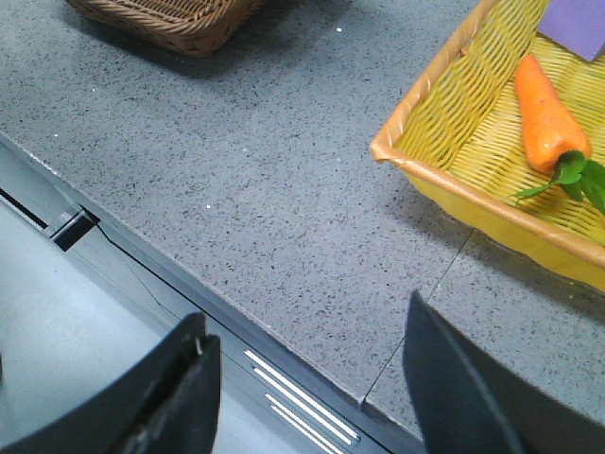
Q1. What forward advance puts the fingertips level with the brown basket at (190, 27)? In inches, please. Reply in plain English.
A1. Projected onto the approach axis, the distance from the fingertips to the brown basket at (190, 27) comes to 12.5 inches.

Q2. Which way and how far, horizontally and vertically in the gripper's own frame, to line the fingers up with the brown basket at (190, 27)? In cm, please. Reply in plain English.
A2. The alignment correction needed for the brown basket at (190, 27) in the gripper frame is 9.5 centimeters to the left and 8.0 centimeters up.

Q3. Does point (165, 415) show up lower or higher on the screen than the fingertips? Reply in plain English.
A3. Point (165, 415) is lower in the image.

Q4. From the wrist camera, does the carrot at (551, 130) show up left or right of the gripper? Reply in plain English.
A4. The side of the gripper that the carrot at (551, 130) is on is the right.

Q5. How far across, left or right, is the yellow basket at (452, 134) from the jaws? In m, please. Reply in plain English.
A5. The TCP must translate sideways to align with the yellow basket at (452, 134), by 0.110 meters to the right.

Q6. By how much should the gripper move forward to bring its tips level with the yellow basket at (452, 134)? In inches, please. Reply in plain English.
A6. Looking down the gripper's axis, the fingertips are behind the yellow basket at (452, 134) by 10.0 inches.

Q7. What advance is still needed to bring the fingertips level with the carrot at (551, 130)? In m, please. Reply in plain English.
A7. Only counting the approach direction, the carrot at (551, 130) is forward of the fingertip plane by 0.233 meters.

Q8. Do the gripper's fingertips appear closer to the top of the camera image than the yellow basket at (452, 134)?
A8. No.

